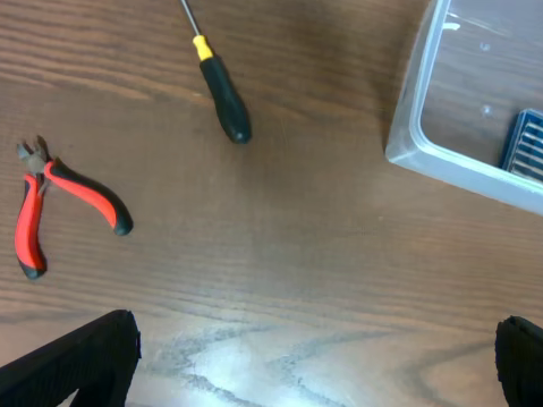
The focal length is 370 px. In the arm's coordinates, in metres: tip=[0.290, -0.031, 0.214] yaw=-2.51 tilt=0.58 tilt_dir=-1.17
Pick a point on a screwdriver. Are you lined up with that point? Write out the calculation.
Screwdriver: at (231, 111)
Going straight down, the gripper lands at: (278, 271)
Offset right in the picture ≈ -0.042 m
Offset up in the picture ≈ 0.132 m
Picture right, in the arm's axes = (cos(yaw), sin(yaw)) = (cos(-2.51), sin(-2.51)) = (-0.807, -0.590)
Picture up, in the arm's axes = (-sin(yaw), cos(yaw)) = (0.590, -0.807)
Move = offset right · picture right + offset up · picture up = -0.042 · (-0.807, -0.590) + 0.132 · (0.590, -0.807) = (0.112, -0.082) m
New position = tip + move = (0.290, -0.031) + (0.112, -0.082) = (0.402, -0.113) m
Length of the move = √(0.112² + (-0.082)²) = 0.139 m
Lined up (within 0.02 m)? 0.139 ≥ 0.02, so no
